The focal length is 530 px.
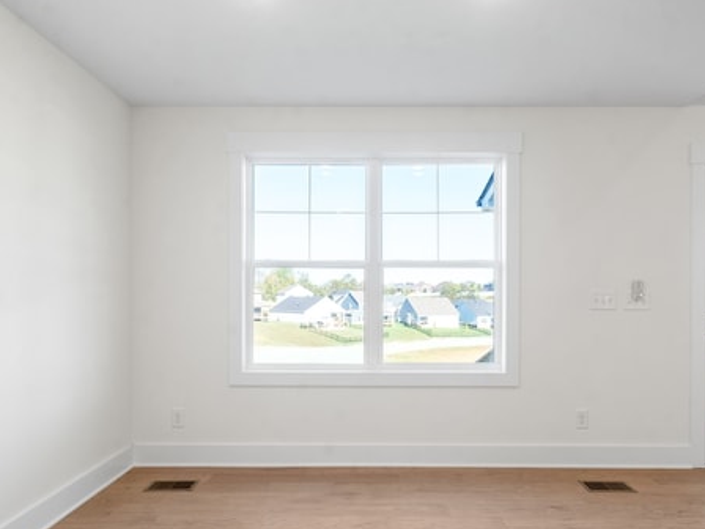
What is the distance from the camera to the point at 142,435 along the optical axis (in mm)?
3739

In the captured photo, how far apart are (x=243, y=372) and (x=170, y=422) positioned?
24.4 inches

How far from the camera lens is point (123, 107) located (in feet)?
12.2

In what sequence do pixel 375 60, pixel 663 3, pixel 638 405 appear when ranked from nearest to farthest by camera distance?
1. pixel 663 3
2. pixel 375 60
3. pixel 638 405

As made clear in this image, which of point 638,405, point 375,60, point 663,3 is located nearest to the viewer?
point 663,3

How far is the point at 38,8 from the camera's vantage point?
102 inches

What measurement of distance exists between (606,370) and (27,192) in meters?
3.68

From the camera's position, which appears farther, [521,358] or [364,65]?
[521,358]

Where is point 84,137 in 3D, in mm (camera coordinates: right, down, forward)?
(-1584, -745, 3249)

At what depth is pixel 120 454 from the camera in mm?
3556

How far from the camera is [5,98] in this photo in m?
2.57

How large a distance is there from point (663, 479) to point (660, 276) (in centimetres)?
137

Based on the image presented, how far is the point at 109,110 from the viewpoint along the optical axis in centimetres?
354

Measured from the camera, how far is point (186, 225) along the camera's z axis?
3.79m

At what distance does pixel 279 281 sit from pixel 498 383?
174cm

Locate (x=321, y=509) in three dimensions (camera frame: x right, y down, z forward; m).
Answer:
(-0.17, 1.38, 2.91)

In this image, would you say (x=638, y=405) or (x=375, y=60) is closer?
(x=375, y=60)

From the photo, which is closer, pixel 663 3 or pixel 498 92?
pixel 663 3

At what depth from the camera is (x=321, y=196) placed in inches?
154

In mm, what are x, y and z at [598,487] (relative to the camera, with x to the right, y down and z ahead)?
(1554, 1403, 3194)

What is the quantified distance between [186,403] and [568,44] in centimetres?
329

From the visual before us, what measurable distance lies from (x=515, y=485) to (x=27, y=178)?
10.6 ft

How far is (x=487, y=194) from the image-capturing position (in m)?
3.87
